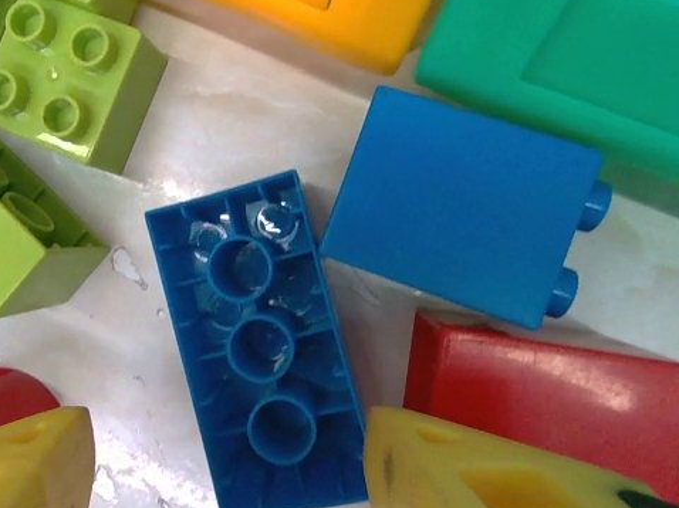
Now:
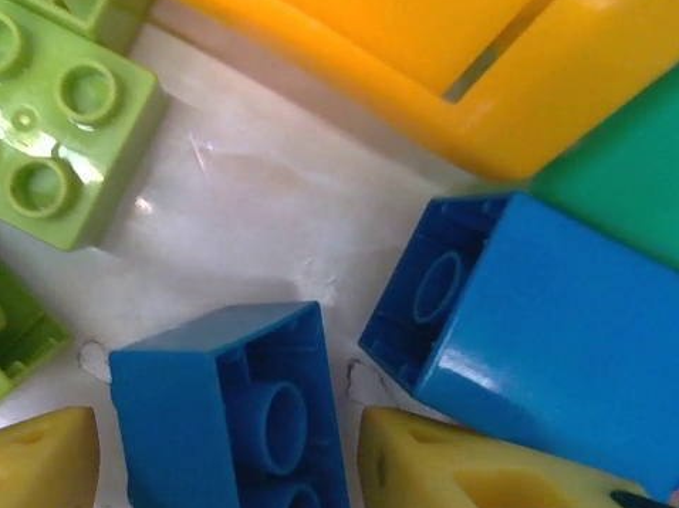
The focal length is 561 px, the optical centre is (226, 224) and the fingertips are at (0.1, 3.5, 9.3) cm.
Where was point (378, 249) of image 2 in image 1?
[337, 157]
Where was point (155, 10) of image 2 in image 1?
out of view
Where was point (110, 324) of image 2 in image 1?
[133, 232]
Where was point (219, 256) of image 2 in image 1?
[212, 173]
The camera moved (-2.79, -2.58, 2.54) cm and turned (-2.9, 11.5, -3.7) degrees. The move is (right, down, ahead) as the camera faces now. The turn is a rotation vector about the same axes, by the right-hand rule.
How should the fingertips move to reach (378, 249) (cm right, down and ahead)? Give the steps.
Same point in image 1: (337, 157)
Lens distortion: small
Corrected for the turn = (337, 157) rotated by (2.9, -11.5, 3.7) degrees = (228, 133)
Disparity in x = 228 - 378 = -150 px
Pixels from centre = 228 - 226 = 2 px
Depth = (focal length × move right - pixels from centre × move ahead) / disparity = (561 × (-2.79) - 2 × 2.54) / (-150) = (-1565.19 - 5.08) / (-150) = -1570.27 / (-150) = 10.5 cm
Right of the camera = (x - centre x) × depth / focal length = (378 - 226) × 10.5 / 561 = 2.8 cm
Down from the camera = (y - centre y) × depth / focal length = (249 - 224) × 10.5 / 561 = 0.5 cm
From the fingertips = (right, down, depth) - fingertips = (2.8, 0.5, 10.5) - (0.1, 3.5, 9.3) = (2.7, -3.0, 1.2) cm
Is that point where the fingertips would close? no
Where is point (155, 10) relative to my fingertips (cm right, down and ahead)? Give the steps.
Same point in image 1: out of view, so can't triangulate
Estimated depth ≈ 10.4 cm
Right of the camera = (x - centre x) × depth / focal length = (155 - 226) × 10.4 / 561 = -1.3 cm
Down from the camera = (y - centre y) × depth / focal length = (10 - 224) × 10.4 / 561 = -4.0 cm
From the fingertips = (right, down, depth) - fingertips = (-1.3, -4.0, 10.4) - (0.1, 3.5, 9.3) = (-1.4, -7.5, 1.1) cm
Is that point where the fingertips would close? no
